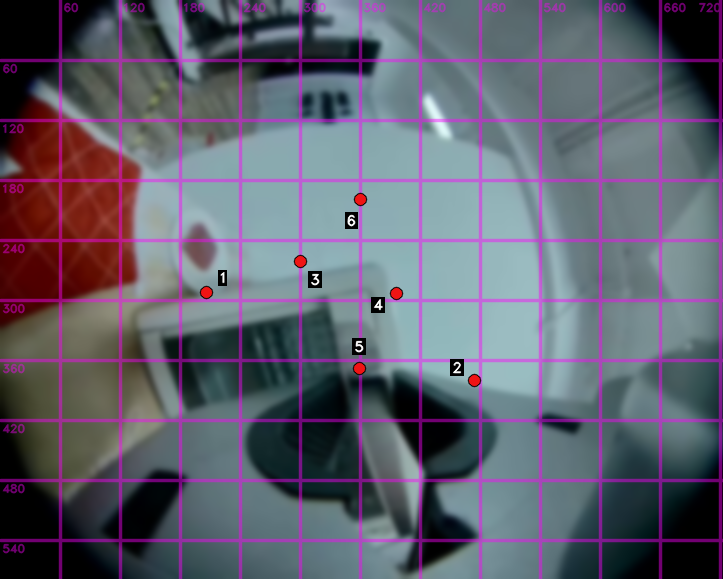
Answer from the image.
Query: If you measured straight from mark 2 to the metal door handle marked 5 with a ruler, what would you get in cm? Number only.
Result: 73.7
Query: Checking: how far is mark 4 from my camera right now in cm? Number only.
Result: 51.3
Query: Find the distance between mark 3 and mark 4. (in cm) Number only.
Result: 30.0
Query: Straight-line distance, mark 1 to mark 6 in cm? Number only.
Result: 46.5
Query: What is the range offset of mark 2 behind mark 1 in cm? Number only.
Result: 35.8
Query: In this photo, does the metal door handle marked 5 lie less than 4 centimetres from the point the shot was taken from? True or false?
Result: false
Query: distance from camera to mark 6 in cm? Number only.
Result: 49.9
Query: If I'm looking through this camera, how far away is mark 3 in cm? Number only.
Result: 45.9
